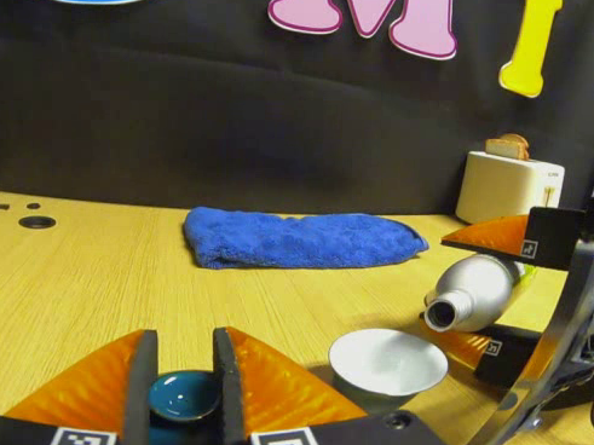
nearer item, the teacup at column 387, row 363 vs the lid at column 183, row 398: lid
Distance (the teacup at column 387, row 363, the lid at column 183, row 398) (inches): 6.6
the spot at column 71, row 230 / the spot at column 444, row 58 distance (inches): 27.6
